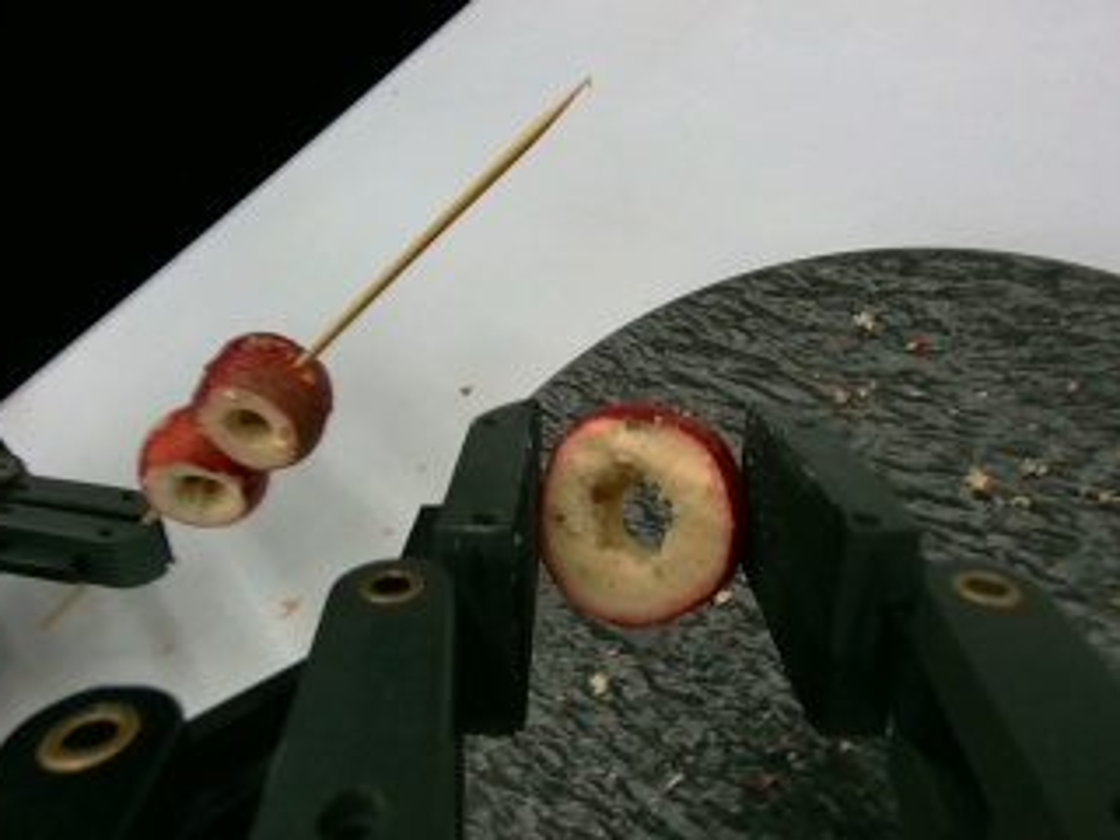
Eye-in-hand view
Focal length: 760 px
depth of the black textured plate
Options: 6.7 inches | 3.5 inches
6.7 inches
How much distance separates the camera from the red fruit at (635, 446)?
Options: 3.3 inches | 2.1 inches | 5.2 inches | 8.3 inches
3.3 inches
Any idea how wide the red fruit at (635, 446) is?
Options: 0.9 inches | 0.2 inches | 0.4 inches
0.9 inches
